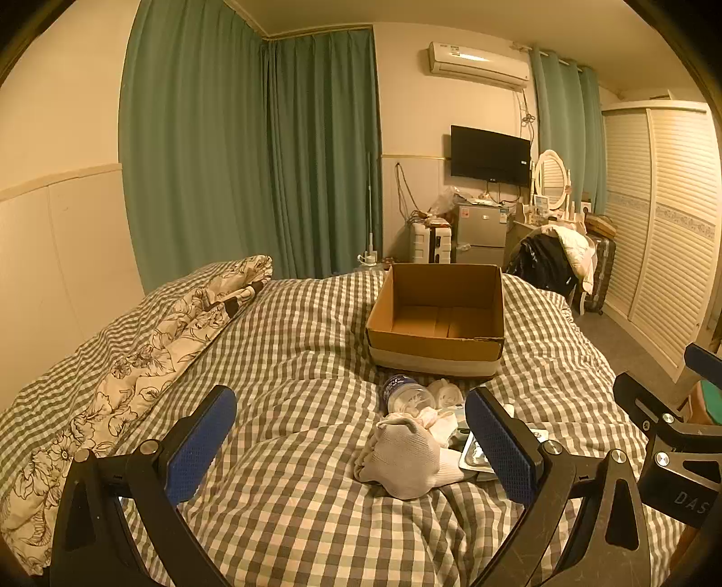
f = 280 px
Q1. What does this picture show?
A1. It shows a bedroom seen through a wide-angle lens, with gripper jaws in front of a checkered bed that holds an open cardboard box and a small pile of items.

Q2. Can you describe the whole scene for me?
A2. A bed with checkered bedding fills the foreground, with an open cardboard box and a small pile of items, including a pale grey knitted item, lying on it. Behind it are green curtains, a wall-mounted TV and air conditioner, a small fridge, an oval mirror and a white louvered wardrobe. Black gripper arms with blue pads reach in from the bottom and right edges.

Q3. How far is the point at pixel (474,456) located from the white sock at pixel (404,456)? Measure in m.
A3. Approx. 0.09 m

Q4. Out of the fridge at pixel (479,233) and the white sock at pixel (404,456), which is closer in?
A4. The white sock

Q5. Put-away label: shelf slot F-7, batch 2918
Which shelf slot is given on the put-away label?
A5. The label gives shelf slot F-7.

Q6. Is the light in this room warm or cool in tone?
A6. The light has a warm, yellowish tone.

